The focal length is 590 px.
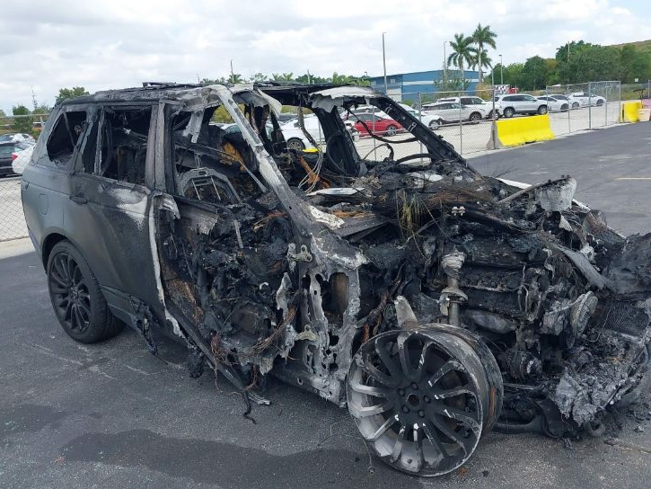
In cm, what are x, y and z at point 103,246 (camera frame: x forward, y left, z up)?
(441, 163, -2)

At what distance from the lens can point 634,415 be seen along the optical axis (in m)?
3.38

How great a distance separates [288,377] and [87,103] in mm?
2920

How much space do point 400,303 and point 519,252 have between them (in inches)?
29.0

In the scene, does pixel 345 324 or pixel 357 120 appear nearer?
pixel 345 324

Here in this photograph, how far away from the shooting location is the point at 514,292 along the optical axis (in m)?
3.13

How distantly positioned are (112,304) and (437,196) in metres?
2.67

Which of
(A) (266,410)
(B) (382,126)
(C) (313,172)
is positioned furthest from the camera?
(B) (382,126)

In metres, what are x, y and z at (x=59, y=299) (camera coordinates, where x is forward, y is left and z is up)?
(5.22, 2.30, -0.48)

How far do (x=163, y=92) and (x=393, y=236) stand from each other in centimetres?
197

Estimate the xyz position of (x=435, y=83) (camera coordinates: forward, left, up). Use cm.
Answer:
(5745, -1073, 1578)

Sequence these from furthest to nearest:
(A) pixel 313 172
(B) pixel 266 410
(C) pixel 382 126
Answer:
(C) pixel 382 126 → (A) pixel 313 172 → (B) pixel 266 410

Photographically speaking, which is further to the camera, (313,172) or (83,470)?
(313,172)

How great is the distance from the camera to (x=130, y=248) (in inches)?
162

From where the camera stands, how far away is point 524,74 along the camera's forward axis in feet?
254

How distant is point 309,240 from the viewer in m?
3.24

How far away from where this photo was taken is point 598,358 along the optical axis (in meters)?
3.21

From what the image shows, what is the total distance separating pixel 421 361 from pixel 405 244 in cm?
78

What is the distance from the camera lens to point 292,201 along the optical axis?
3.43 m

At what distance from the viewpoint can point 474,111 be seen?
34503 mm

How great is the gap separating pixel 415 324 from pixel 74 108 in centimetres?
362

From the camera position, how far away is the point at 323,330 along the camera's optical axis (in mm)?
3276

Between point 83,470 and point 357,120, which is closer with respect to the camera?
point 83,470
